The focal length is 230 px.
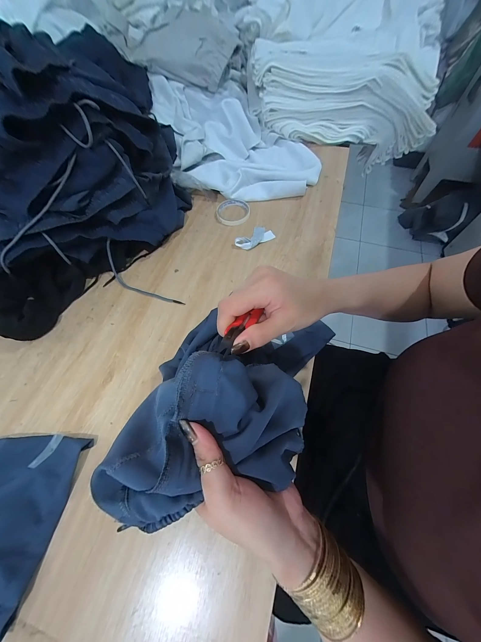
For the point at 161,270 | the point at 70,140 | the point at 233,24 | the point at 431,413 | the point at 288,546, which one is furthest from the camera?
the point at 233,24

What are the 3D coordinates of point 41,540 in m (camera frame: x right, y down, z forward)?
(-0.276, 0.305, 0.323)

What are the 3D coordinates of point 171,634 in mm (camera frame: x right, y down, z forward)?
(-84, 382, 284)

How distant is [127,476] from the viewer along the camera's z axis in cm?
16.1

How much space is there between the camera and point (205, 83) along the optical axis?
683mm

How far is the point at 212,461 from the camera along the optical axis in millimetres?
162

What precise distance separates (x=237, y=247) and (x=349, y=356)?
0.35 metres

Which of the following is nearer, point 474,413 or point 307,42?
point 474,413

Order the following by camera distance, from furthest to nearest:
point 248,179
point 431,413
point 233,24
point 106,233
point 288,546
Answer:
1. point 233,24
2. point 248,179
3. point 106,233
4. point 431,413
5. point 288,546

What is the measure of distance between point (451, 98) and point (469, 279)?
1952mm

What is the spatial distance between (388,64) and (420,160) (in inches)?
60.02

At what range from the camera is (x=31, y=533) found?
0.32 metres

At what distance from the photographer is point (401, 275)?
0.31 meters

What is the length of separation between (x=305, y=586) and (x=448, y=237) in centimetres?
193.0

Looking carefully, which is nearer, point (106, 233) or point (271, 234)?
point (106, 233)

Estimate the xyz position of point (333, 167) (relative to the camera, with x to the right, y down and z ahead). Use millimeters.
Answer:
(307, -509, 773)

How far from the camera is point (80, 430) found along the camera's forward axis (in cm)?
39.0

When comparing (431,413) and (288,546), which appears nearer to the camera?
(288,546)

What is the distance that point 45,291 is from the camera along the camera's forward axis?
494 mm

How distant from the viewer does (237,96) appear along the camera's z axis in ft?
2.31

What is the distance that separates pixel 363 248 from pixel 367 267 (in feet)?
0.42

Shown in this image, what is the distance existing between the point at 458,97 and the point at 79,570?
243.5cm

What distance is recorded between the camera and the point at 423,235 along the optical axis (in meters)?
1.52
